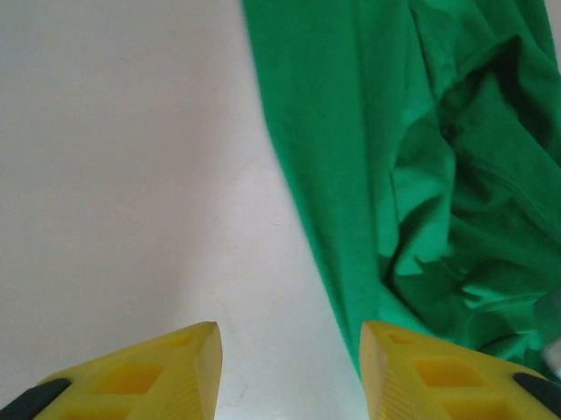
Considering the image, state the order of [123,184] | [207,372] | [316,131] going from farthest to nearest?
[316,131]
[123,184]
[207,372]

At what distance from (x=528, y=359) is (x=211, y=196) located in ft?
0.736

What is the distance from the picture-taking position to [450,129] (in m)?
0.229

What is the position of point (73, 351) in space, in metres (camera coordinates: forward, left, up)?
(0.163, 0.094, -0.064)

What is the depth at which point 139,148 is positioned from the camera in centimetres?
19.1

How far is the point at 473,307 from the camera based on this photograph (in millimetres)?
223

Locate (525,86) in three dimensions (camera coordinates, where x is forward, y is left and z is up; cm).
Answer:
(24.7, -17.3, 8.7)

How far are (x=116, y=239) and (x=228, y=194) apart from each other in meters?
0.062

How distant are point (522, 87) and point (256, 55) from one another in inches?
7.41

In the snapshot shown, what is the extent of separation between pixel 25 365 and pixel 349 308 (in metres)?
0.158

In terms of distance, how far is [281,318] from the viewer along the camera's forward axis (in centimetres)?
19.7

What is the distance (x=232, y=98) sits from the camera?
0.215m

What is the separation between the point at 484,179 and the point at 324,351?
14.3 cm

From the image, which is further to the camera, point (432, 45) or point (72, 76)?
point (432, 45)

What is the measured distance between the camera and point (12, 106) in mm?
174

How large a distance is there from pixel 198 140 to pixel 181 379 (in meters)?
0.157

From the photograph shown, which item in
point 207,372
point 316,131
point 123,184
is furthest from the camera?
point 316,131

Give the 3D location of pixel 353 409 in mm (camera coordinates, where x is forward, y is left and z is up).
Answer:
(200, -41, -112)

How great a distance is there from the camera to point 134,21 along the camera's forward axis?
204mm

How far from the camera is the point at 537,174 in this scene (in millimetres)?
219

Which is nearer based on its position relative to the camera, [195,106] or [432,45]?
[195,106]

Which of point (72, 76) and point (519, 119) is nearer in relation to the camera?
point (72, 76)

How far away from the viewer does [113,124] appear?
7.43 inches
